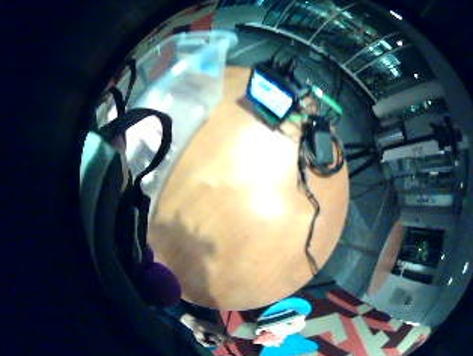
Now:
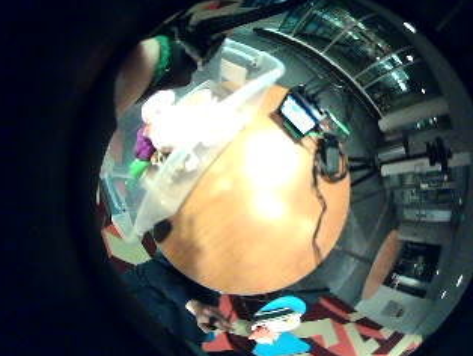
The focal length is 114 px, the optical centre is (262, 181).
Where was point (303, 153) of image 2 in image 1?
[284, 141]
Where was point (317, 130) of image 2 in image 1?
[298, 110]
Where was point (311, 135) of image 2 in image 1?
[292, 118]
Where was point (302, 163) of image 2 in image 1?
[285, 153]
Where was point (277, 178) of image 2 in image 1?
[255, 178]
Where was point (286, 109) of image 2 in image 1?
[256, 89]
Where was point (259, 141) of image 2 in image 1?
[226, 136]
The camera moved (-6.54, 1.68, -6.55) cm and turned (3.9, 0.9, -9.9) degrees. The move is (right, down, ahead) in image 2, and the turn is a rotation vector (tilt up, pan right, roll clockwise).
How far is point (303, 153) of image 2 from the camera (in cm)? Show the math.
In image 1: (284, 141)
Lens distortion: small
Corrected for the turn = (284, 141) rotated by (-3.9, -0.9, 9.9) degrees = (287, 154)
Disparity in x = 287 - 303 = -16 px
Pixels from centre = 287 - 262 = 25 px
Depth = (focal length * move right - pixels from centre * move ahead) / disparity = (114 * (-6.54) - 25 * (-6.55)) / (-16) = (-745.56 - (-163.75)) / (-16) = -581.81 / (-16) = 36.4 cm
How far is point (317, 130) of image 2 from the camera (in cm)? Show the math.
In image 1: (298, 110)
Lens distortion: too large to triangulate
Estimated depth ~ 38.6 cm
